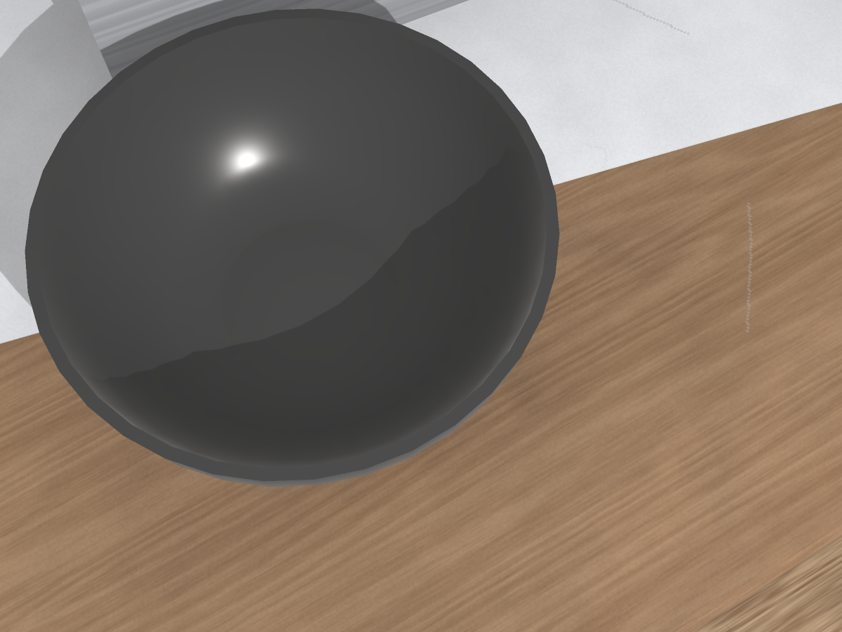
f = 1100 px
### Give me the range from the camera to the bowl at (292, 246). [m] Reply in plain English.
Roughly 0.310 m.

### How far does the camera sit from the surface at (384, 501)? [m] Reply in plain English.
Estimated at 0.285 m.

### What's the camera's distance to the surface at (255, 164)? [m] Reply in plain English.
Its depth is about 0.313 m.

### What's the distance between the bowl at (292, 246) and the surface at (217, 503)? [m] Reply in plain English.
About 0.074 m.

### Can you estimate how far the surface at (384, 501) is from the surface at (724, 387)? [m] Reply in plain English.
0.096 m

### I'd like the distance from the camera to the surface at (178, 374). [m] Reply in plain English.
Approximately 0.288 m.

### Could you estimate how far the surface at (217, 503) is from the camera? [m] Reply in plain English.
The surface at (217, 503) sits about 0.285 m away.

